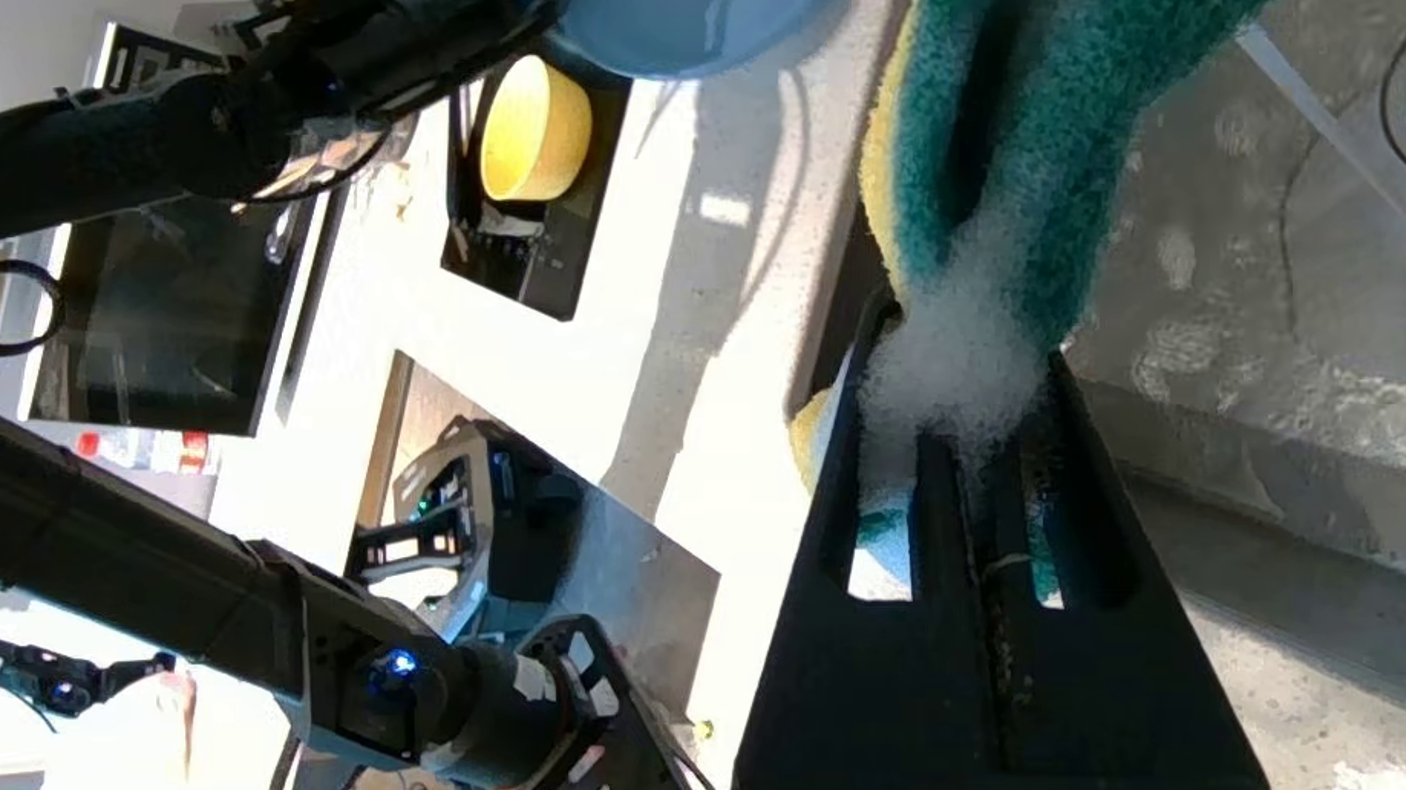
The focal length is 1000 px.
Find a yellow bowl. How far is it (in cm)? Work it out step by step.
Location: (535, 126)
Edge pixels: (522, 200), (551, 68)
Span in the image = √((551 - 522)² + (200 - 68)²) = 135 px
True span ≈ 10.8 cm
Depth = focal length × true span / span in the image = 1000 × 10.8 / 135 = 80.0 cm
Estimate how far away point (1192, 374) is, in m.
0.629
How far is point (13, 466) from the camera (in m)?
0.456
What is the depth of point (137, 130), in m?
0.459
